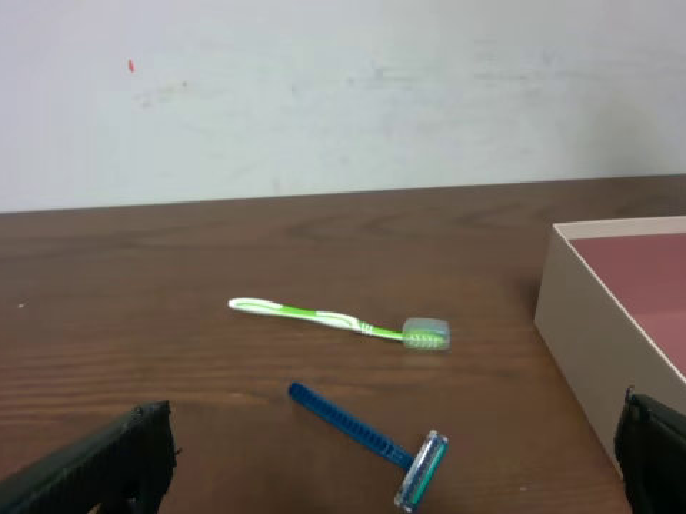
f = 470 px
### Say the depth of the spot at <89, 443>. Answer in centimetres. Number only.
7.7

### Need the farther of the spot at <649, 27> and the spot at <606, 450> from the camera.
spot at <649, 27>

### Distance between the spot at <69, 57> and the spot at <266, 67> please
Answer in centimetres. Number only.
20.8

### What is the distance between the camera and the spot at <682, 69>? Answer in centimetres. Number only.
54.9

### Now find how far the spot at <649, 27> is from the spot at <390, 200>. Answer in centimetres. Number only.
37.6

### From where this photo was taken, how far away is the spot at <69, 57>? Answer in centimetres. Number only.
52.5

